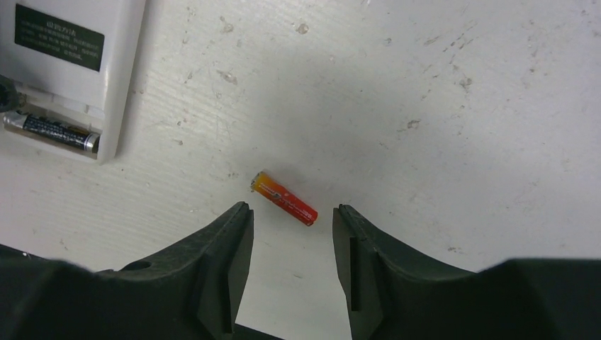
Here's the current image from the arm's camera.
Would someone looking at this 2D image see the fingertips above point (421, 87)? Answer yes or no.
no
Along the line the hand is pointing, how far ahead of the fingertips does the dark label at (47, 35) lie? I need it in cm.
around 5.0cm
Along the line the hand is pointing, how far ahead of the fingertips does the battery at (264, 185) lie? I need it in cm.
around 2.3cm
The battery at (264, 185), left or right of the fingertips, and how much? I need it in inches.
left by 0.6in
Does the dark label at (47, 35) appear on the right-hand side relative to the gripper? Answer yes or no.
no
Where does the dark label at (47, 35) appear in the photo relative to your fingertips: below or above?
above
